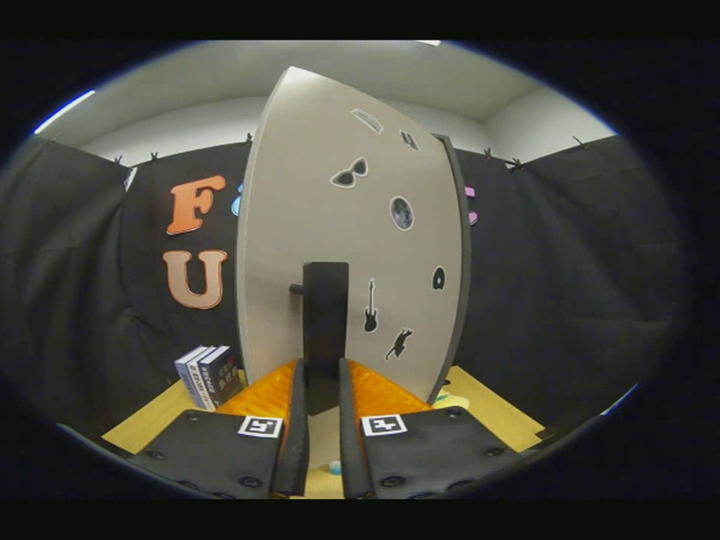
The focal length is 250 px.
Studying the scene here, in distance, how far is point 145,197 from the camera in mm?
859

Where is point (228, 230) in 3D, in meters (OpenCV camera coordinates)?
(-0.547, -0.198, 0.917)

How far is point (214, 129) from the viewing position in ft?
3.825

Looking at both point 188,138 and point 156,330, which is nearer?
point 156,330

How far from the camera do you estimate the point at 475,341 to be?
114.8cm

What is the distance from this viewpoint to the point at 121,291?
767 millimetres

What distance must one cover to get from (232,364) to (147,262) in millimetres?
743

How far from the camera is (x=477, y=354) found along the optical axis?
45.29 inches

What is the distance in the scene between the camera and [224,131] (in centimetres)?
118.1

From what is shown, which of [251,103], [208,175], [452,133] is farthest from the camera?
[452,133]

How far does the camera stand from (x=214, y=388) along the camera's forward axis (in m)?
0.554

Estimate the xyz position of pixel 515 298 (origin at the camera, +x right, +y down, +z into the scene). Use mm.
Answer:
(869, 167, 1155)

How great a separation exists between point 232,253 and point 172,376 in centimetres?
81.6

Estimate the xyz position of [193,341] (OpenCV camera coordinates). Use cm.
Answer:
(-75.6, 37.8, 89.3)

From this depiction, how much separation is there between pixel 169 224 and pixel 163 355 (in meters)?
0.753

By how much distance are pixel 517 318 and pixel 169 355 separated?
6.074 ft

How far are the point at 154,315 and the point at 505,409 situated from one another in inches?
63.62

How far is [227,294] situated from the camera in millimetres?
907

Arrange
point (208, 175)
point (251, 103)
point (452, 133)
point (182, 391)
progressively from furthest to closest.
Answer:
1. point (452, 133)
2. point (251, 103)
3. point (208, 175)
4. point (182, 391)

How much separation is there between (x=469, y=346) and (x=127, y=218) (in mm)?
1954

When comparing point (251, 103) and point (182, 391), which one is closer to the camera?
point (182, 391)

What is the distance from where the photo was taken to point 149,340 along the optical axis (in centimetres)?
83.2
